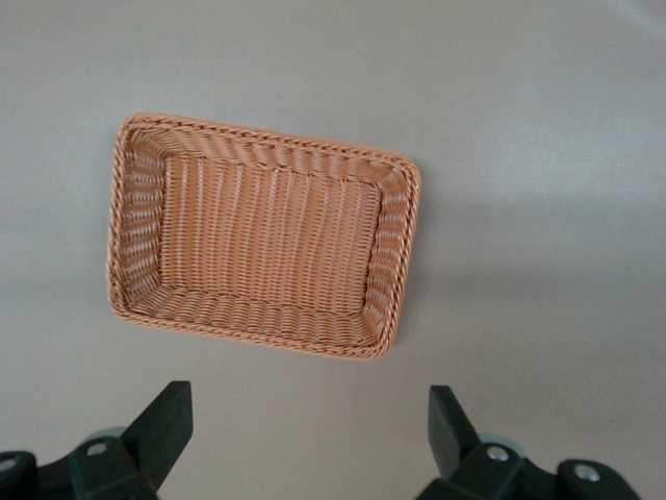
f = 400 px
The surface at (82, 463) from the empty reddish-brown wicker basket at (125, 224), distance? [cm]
42.2 centimetres

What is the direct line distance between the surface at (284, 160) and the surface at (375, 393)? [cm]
33.4 centimetres

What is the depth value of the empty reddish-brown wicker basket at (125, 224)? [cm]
47.0 centimetres

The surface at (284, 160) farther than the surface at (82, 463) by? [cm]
38.7 centimetres

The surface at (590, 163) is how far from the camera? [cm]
50.7 centimetres

